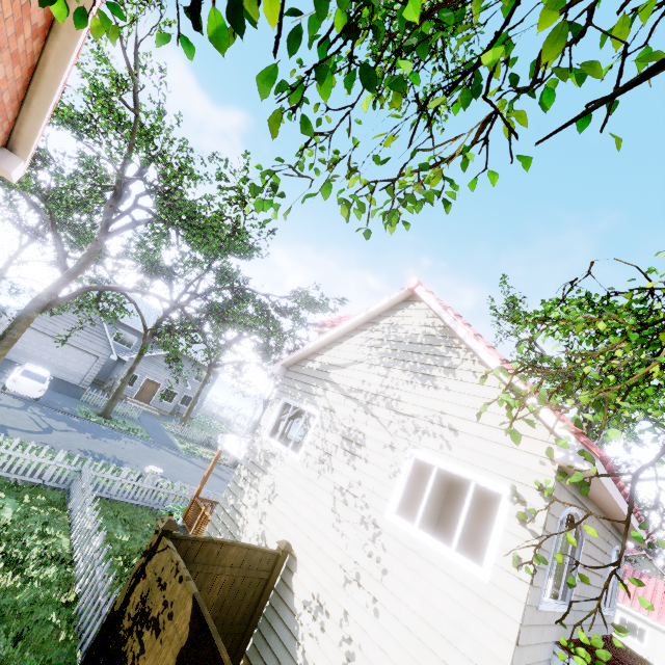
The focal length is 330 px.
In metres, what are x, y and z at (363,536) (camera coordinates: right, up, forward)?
(0.60, -4.02, 6.55)

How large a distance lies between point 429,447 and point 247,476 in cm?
580

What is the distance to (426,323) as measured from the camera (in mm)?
8289

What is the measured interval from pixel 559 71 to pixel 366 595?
7.57 m

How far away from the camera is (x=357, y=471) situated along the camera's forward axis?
741 cm

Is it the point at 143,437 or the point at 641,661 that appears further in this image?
the point at 143,437

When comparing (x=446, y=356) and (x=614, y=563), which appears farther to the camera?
(x=446, y=356)

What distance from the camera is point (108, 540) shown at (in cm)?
905

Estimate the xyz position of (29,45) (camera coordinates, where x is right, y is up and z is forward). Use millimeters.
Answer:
(-3818, 3622, 4191)

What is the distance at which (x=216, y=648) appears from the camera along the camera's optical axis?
3754 millimetres

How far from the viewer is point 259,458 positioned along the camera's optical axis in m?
9.88

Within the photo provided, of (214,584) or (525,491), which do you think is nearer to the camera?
(525,491)

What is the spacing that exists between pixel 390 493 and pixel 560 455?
3140 millimetres

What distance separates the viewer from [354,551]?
21.4 ft

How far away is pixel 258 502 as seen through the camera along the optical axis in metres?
8.95

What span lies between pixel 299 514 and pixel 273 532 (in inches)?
34.5

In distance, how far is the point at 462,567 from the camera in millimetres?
5230

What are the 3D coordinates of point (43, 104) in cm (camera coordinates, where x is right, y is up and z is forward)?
(-436, 344, 501)

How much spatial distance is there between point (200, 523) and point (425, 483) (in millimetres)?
7210

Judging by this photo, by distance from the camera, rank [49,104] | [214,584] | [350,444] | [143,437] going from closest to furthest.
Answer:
1. [49,104]
2. [214,584]
3. [350,444]
4. [143,437]

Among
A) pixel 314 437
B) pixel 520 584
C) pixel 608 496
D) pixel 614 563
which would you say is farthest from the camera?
pixel 314 437

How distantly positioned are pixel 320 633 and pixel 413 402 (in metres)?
4.64

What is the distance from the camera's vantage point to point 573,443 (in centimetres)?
489
